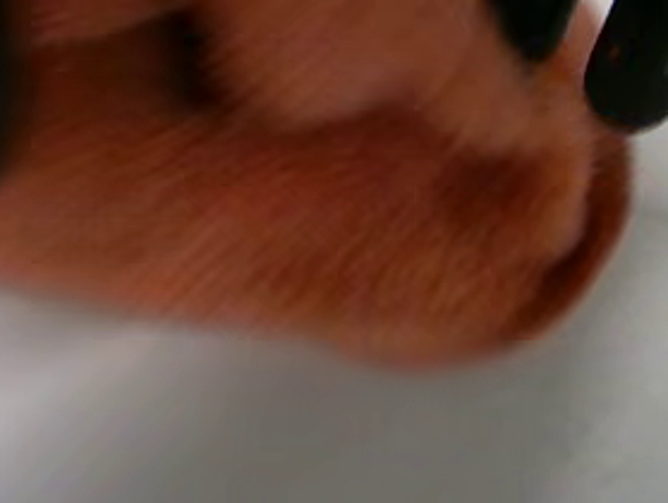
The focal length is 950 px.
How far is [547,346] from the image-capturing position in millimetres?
159

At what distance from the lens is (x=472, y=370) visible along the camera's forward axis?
0.152 metres

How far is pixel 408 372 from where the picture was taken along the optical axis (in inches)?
5.84

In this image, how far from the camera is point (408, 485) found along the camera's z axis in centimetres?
13.7

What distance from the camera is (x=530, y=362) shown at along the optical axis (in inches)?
6.14

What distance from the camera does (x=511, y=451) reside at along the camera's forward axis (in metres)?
0.145

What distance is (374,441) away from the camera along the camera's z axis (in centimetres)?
14.0

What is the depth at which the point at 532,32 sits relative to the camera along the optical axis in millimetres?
133

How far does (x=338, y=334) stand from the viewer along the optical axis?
0.141 metres

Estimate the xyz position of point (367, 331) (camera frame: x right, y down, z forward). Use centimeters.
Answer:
(0.5, 1.1, 14.1)

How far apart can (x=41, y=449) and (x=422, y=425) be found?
54 mm

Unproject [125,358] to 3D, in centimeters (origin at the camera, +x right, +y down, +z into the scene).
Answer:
(-2.9, 1.5, 13.6)

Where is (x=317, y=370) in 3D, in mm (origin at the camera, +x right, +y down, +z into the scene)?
(-2, 17, 143)
